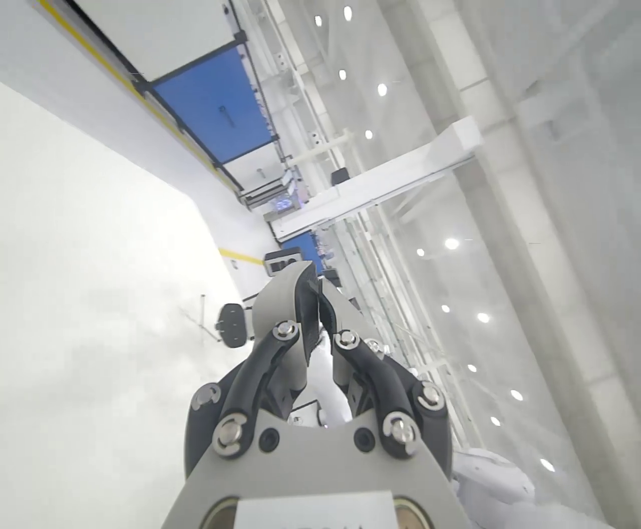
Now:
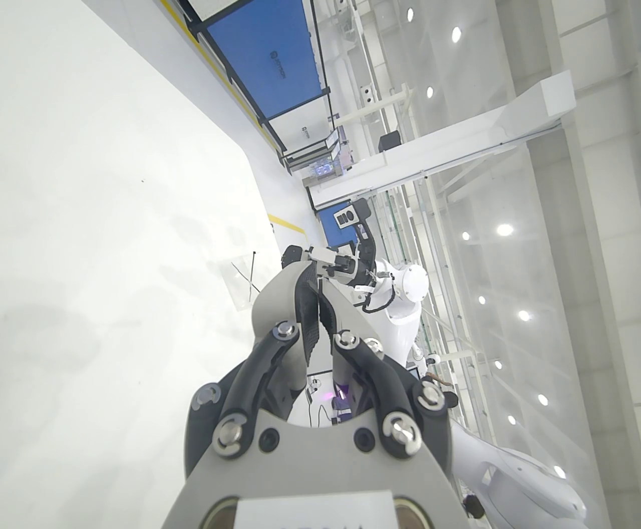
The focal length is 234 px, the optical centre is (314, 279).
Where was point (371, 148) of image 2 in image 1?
[326, 183]
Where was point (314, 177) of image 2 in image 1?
[274, 212]
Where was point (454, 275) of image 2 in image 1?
[416, 290]
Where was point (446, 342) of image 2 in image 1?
[422, 354]
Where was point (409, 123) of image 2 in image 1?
[354, 161]
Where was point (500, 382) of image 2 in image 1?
[476, 385]
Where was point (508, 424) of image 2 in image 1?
[492, 425]
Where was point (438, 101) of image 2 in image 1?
[377, 141]
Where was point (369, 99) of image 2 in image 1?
[318, 141]
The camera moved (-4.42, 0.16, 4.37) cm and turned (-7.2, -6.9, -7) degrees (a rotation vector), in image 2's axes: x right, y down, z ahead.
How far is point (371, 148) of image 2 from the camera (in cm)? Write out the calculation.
In image 1: (326, 183)
Lens distortion: small
With the camera's turn undone = (326, 183) rotated by (7.2, 6.9, 7) degrees = (371, 149)
Shift in y = 149 - 148 = 1 px, too small to triangulate
Estimated depth ≈ 411.0 cm
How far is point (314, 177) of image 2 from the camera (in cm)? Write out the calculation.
In image 1: (274, 212)
Lens distortion: small
With the camera's turn undone = (274, 212) rotated by (7.2, 6.9, 7) degrees = (312, 177)
Shift in x = 312 - 314 = -2 px, too small to triangulate
Estimated depth ≈ 373.4 cm
